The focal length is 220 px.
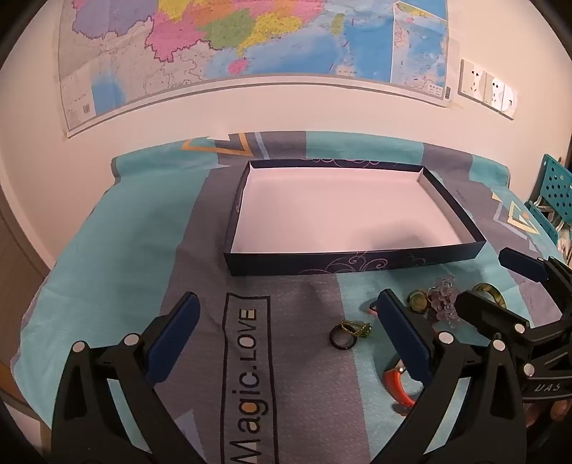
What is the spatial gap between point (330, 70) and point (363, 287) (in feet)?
1.149

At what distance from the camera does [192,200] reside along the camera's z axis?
29.7cm

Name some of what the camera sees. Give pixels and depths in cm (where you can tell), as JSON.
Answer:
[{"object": "printed cloth", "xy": [118, 257], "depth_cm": 21.1}, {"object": "black ring", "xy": [342, 338]}]

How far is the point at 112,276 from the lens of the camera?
191mm

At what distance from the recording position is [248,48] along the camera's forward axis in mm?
272

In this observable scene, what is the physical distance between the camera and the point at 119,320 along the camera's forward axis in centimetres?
15.5

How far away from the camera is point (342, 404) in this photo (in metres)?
0.115

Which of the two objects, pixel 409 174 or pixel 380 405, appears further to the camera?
pixel 409 174

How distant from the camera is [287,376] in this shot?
0.441ft

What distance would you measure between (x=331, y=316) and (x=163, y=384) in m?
0.151

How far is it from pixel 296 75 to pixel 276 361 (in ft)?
1.322

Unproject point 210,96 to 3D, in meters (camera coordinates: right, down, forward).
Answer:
(-0.141, -0.244, 0.328)

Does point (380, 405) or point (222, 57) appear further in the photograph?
point (222, 57)

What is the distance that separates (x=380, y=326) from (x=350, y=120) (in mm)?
355

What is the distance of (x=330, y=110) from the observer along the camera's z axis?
35.4cm

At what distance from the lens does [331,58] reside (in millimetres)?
287

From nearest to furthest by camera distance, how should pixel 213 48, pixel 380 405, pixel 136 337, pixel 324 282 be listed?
1. pixel 136 337
2. pixel 380 405
3. pixel 324 282
4. pixel 213 48

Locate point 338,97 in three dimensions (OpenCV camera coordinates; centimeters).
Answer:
(9.1, -24.1, 33.6)
